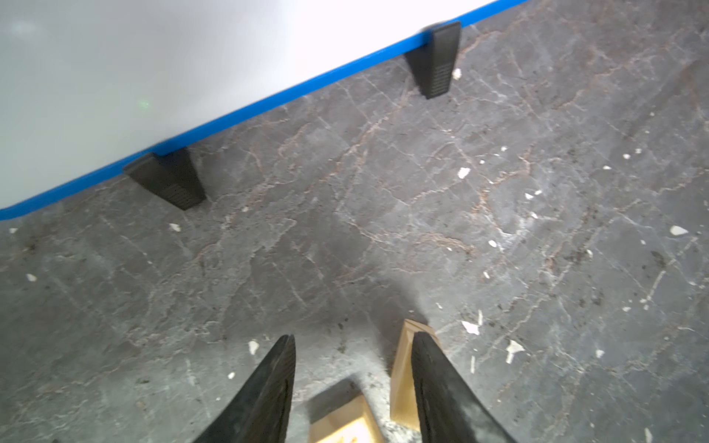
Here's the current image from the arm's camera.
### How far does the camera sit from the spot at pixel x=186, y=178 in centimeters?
Close to 11 cm.

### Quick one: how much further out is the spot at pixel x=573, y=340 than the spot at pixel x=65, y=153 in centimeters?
About 3 cm.

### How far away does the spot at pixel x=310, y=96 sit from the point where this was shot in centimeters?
Depth: 13 cm.

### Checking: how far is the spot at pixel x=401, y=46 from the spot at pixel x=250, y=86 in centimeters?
Around 7 cm.

